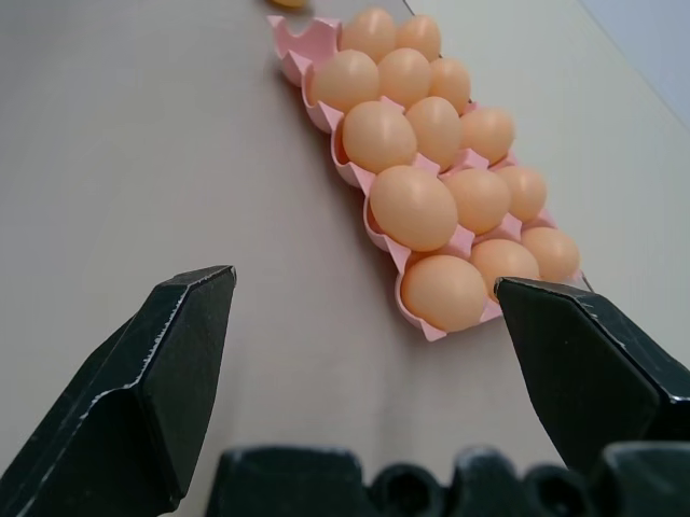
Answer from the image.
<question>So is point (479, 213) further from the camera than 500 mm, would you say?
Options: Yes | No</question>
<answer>No</answer>
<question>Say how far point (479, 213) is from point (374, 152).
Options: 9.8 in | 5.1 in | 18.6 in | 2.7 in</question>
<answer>2.7 in</answer>
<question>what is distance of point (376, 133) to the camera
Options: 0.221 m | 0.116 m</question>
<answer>0.221 m</answer>
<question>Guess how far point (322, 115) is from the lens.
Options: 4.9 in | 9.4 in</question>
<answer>9.4 in</answer>
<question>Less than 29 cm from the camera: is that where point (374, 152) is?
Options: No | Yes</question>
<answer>Yes</answer>
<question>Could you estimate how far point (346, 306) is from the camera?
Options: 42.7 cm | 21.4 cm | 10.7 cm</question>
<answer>21.4 cm</answer>
